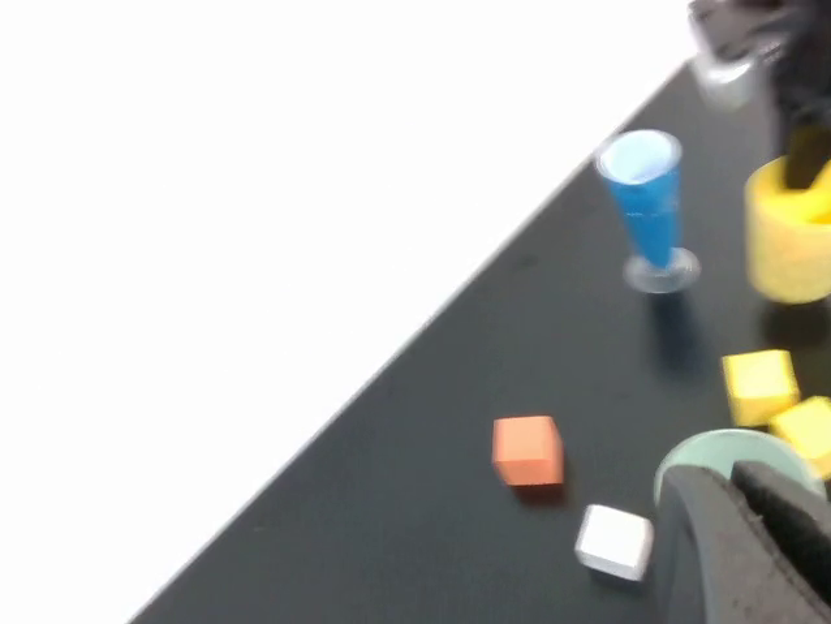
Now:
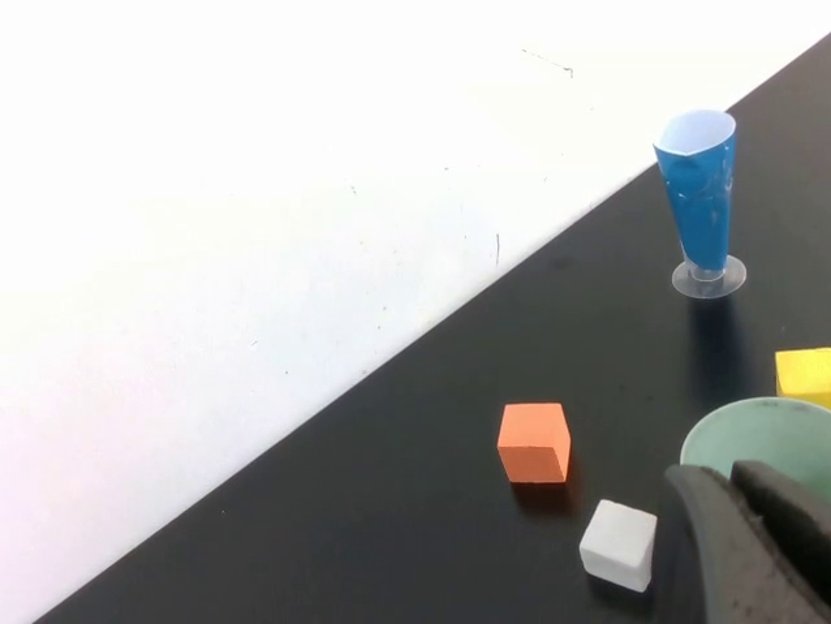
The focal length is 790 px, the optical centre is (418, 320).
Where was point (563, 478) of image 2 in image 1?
[558, 480]
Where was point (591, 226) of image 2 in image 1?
[550, 219]
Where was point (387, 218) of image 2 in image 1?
[368, 252]
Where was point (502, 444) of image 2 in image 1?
[498, 459]
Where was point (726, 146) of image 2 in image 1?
[670, 173]
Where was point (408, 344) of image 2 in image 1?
[397, 354]
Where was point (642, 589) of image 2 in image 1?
[637, 578]
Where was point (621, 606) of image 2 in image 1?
[618, 593]
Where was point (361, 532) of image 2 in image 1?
[385, 544]
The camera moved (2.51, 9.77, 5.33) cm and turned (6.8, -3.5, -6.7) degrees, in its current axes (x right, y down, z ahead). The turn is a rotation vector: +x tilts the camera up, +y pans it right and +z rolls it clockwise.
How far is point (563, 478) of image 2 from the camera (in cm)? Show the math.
Same point in image 1: (558, 480)
Lens distortion: small
Without the rotation = (558, 480) rotated by (-6.8, 3.5, 6.7) degrees = (588, 602)
Disparity in y = 602 - 478 = 124 px
Pixels from centre = 602 - 320 = 282 px
Depth = (focal length * move down - pixels from centre * move ahead) / disparity = (790 * 9.77 - 282 * 5.33) / 124 = (7718.3 - 1503.06) / 124 = 6215.24 / 124 = 50.1 cm
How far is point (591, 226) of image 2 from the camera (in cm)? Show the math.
Same point in image 1: (550, 219)
Lens distortion: small
Without the rotation = (550, 219) rotated by (-6.8, 3.5, 6.7) degrees = (605, 331)
Disparity in y = 331 - 226 = 105 px
Pixels from centre = 331 - 320 = 11 px
Depth = (focal length * move down - pixels from centre * move ahead) / disparity = (790 * 9.77 - 11 * 5.33) / 105 = (7718.3 - 58.63) / 105 = 7659.67 / 105 = 72.9 cm
